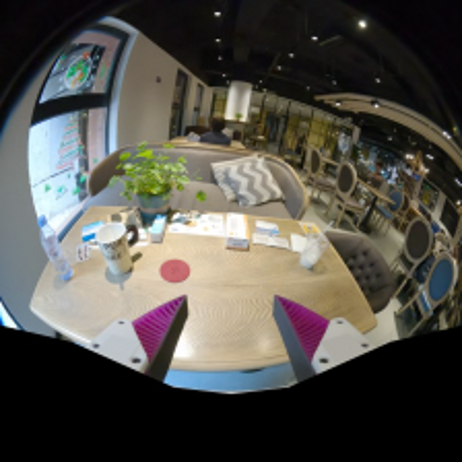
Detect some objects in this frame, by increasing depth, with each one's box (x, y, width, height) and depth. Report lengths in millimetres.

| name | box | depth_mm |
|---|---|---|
| white mug | [95, 223, 43, 51] | 366 |
| red round coaster | [161, 260, 29, 23] | 494 |
| clear glass cup | [299, 233, 31, 37] | 545 |
| green potted plant | [109, 142, 81, 81] | 553 |
| small white box | [227, 212, 23, 38] | 588 |
| white paper | [252, 233, 37, 17] | 675 |
| white paper | [291, 233, 16, 21] | 707 |
| white paper | [167, 214, 58, 23] | 711 |
| gray tufted armchair | [326, 231, 70, 83] | 870 |
| gray sofa | [85, 144, 224, 75] | 1348 |
| gray chevron pillow | [225, 159, 60, 47] | 1383 |
| round back chair | [336, 161, 21, 39] | 2116 |
| white cylindrical lamp | [225, 80, 27, 42] | 3959 |

